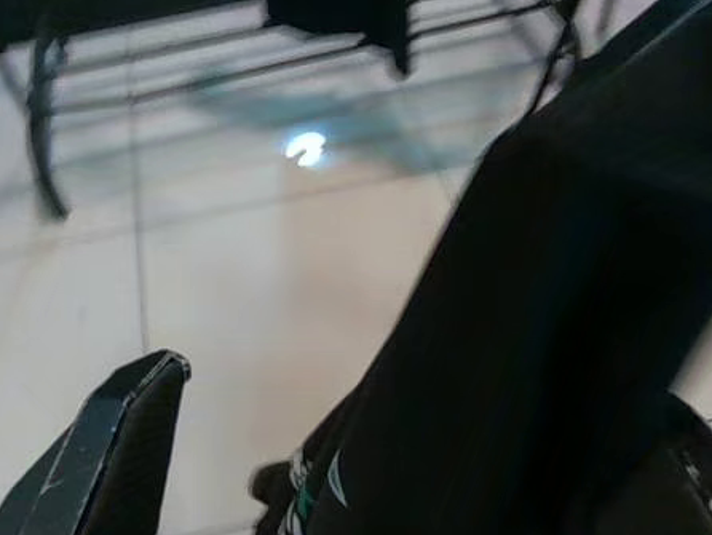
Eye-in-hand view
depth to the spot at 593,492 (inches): 3.5
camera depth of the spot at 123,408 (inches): 3.2
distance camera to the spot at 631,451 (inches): 3.4
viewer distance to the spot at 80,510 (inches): 2.7
